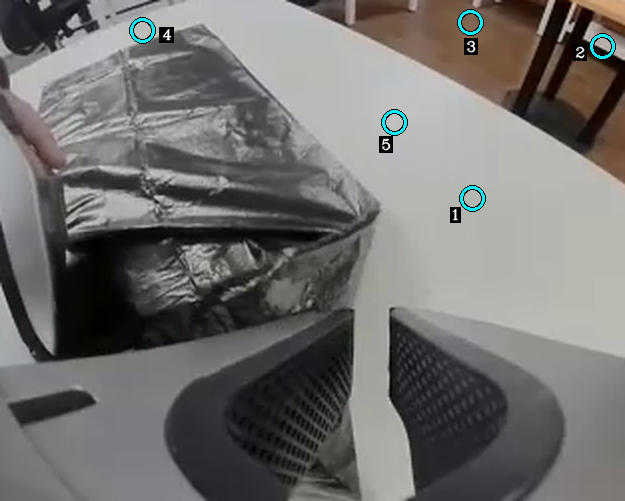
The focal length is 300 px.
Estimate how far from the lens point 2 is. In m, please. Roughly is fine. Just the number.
1.4
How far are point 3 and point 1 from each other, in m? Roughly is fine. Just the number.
2.7
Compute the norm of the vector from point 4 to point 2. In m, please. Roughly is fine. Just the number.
3.1
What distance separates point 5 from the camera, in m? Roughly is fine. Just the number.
0.2
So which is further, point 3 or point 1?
point 3
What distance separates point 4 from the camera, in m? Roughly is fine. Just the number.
0.4
